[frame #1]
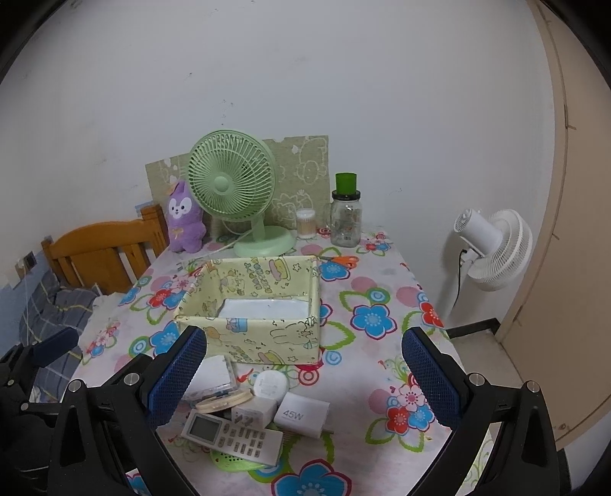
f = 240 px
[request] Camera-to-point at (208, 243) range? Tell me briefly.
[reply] Somewhere near 69.6cm.
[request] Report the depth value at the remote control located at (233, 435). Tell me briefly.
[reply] Approximately 20.4cm.
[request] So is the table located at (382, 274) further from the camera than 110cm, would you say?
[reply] no
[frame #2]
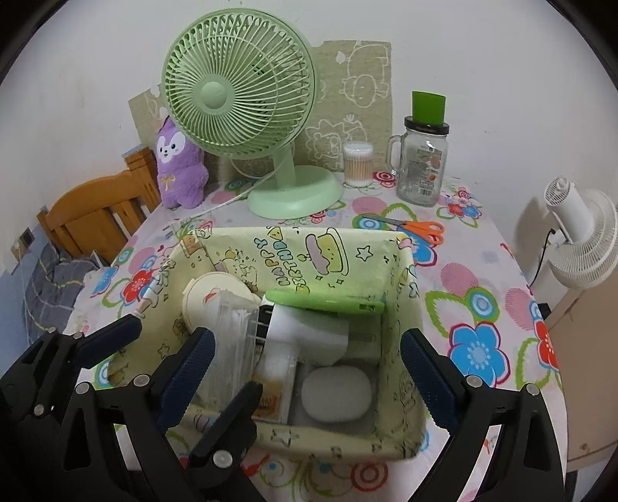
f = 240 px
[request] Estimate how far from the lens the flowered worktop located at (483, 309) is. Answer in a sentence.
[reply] I'd say 21.3cm.
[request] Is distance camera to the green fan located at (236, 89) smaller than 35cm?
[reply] yes
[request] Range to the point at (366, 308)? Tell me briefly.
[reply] Maybe 15.5cm.
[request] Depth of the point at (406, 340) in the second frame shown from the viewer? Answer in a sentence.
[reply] The camera is 10.5cm from the point at (406, 340) in the second frame shown.
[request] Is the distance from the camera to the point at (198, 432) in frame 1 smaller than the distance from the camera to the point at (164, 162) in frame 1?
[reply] yes
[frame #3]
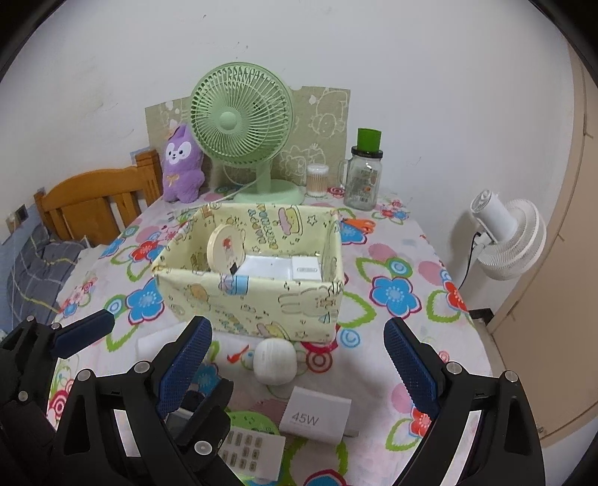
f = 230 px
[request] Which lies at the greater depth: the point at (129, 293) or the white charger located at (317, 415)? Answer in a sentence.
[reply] The point at (129, 293) is further.
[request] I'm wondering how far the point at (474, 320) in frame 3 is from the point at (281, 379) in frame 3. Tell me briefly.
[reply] Close to 141.5cm.
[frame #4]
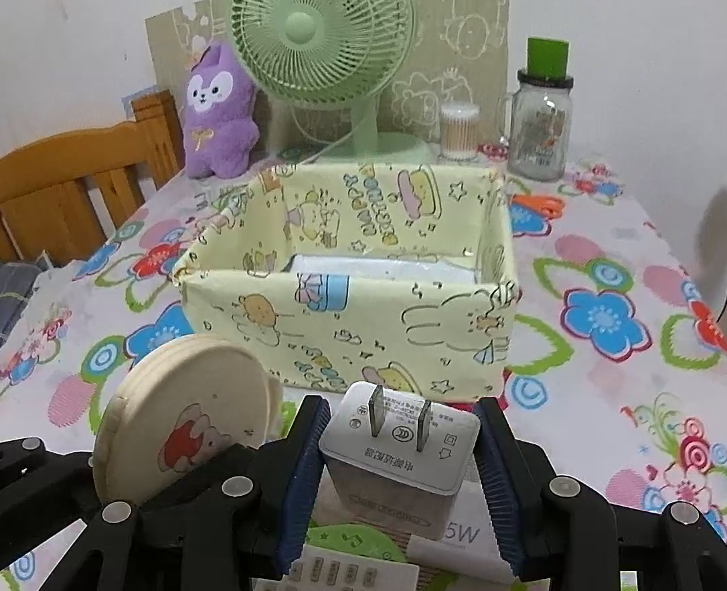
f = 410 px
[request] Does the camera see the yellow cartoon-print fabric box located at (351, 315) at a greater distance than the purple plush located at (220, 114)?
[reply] no
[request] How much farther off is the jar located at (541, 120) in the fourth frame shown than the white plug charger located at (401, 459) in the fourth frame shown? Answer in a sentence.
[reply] My estimate is 34.1cm.
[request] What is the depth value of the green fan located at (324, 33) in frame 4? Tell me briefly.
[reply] 35.0cm from the camera.
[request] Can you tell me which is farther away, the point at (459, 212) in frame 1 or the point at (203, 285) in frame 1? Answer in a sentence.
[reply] The point at (459, 212) in frame 1 is the more distant one.
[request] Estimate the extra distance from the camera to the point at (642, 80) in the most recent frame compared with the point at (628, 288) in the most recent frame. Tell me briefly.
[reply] Estimated 16.7cm.
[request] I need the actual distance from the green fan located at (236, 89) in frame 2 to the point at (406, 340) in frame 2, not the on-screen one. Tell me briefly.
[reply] 27.2cm or so.
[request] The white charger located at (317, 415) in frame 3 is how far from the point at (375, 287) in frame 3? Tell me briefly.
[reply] Approximately 20.8cm.
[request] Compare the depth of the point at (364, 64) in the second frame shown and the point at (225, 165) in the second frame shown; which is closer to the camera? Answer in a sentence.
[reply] The point at (364, 64) in the second frame shown is closest.
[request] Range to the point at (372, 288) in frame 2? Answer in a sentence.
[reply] It's about 20.7cm away.
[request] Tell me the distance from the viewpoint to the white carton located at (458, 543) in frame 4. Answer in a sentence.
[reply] It's about 16.5cm away.
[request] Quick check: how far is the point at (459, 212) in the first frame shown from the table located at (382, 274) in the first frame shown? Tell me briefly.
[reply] ~49.7cm
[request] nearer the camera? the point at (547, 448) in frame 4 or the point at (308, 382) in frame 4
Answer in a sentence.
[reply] The point at (547, 448) in frame 4 is closer.
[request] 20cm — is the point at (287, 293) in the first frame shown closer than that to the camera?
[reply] no
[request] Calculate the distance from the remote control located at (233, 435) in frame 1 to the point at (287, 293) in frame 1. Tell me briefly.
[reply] About 26.8cm apart.
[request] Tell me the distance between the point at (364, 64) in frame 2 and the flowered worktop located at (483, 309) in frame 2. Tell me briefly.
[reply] Straight line: 44.5cm.
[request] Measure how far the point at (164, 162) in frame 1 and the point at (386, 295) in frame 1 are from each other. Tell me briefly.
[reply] About 73.8cm, straight-line.
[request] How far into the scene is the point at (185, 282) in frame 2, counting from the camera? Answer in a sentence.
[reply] The depth is 19.6cm.
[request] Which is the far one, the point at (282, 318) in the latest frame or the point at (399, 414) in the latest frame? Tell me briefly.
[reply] The point at (282, 318) in the latest frame, by depth.
